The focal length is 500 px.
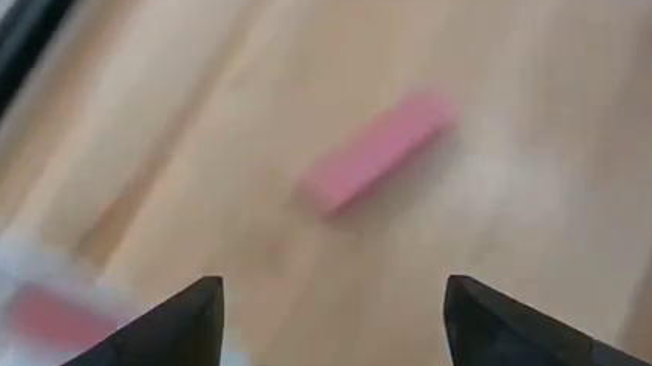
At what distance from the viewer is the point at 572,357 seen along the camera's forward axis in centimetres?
7.0

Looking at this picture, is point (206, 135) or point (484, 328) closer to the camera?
point (484, 328)

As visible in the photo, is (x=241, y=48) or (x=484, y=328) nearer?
(x=484, y=328)

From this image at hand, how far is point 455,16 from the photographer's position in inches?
10.49

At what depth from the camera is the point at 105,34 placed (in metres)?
0.271

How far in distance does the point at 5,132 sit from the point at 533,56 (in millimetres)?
277

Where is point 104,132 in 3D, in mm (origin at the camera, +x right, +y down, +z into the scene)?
(-116, -27, 257)

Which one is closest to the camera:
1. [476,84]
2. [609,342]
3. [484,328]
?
[484,328]

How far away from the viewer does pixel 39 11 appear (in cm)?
26.3

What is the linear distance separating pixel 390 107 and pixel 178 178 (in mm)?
112

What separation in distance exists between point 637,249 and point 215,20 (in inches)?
9.27

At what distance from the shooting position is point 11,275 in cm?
17.1

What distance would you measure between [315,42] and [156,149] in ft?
0.325

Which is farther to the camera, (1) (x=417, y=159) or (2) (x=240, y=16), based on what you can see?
(2) (x=240, y=16)

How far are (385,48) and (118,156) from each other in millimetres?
148

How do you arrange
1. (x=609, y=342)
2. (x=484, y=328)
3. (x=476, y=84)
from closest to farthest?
(x=484, y=328)
(x=609, y=342)
(x=476, y=84)

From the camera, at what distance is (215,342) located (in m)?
0.092

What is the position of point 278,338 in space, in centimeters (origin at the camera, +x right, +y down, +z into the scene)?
(-2.2, 7.3, 22.8)

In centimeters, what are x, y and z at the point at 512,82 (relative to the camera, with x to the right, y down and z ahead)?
(9.1, -4.9, 25.6)

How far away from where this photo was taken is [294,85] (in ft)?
0.853

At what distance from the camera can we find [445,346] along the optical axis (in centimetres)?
22.5

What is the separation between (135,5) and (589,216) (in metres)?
0.256

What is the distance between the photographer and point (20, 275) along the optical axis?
17.2 centimetres
